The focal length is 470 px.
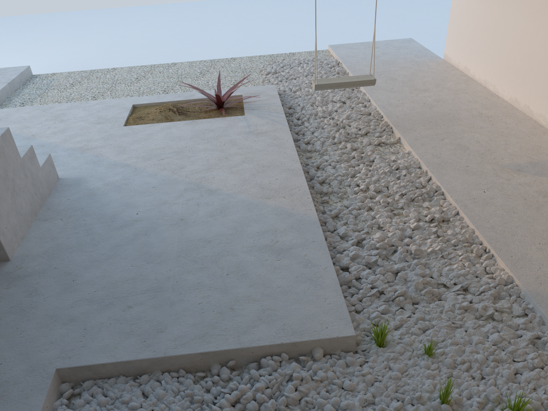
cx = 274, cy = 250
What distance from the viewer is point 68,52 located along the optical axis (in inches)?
378

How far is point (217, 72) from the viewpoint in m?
5.48

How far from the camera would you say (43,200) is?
293 centimetres

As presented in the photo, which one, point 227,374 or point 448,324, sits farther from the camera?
point 448,324

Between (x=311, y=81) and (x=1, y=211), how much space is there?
340cm

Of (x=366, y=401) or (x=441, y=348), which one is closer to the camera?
(x=366, y=401)

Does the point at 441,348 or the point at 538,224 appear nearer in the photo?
the point at 441,348

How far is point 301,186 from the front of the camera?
2924 millimetres

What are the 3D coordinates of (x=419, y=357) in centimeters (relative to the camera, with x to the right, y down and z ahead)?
(59, 43, 190)

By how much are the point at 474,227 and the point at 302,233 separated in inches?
37.1

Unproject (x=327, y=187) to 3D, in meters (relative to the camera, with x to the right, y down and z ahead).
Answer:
(0.35, -0.41, 3.06)

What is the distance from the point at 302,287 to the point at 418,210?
1086 millimetres

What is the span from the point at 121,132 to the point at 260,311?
2.45 m

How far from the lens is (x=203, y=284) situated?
2.21m

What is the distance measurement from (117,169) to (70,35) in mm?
9580

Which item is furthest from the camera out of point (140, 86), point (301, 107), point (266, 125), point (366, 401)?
point (140, 86)

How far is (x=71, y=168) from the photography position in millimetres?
3326

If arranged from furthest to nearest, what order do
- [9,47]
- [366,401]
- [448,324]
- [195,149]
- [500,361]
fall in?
[9,47], [195,149], [448,324], [500,361], [366,401]

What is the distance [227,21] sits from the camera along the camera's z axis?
36.9 feet

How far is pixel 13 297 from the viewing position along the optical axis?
222 cm

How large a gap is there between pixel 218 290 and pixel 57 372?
74cm

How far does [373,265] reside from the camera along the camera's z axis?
2.39 meters

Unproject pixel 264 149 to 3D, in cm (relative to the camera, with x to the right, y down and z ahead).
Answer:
(-7, -73, 341)
